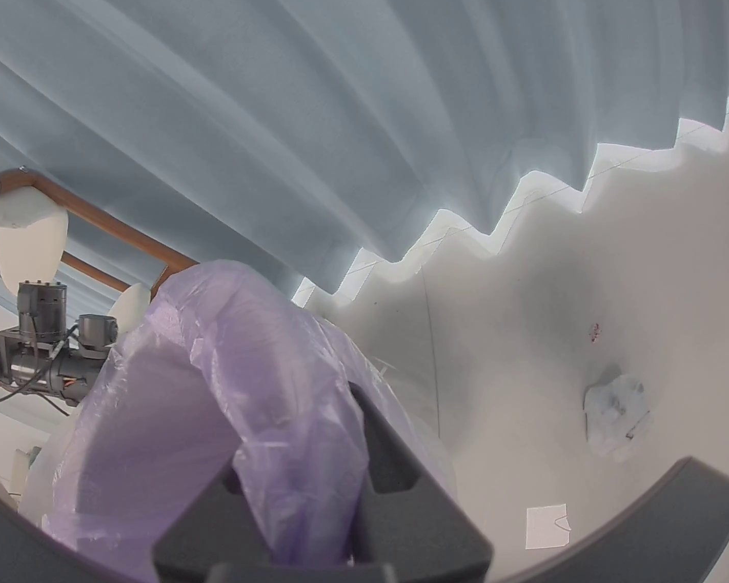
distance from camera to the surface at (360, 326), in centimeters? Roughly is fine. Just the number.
63
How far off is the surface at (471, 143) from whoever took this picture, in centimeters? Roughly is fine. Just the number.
33
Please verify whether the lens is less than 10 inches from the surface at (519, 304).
no
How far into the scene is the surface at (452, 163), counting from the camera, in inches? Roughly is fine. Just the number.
15
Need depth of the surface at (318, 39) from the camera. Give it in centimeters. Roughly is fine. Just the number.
26
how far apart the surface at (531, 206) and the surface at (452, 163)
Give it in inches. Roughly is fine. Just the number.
10
